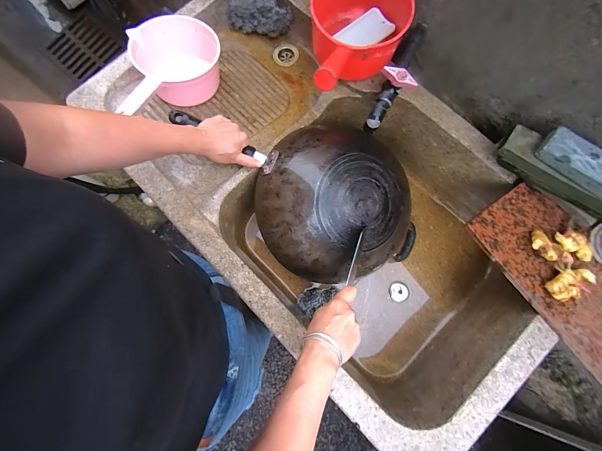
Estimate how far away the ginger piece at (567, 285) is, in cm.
45.5
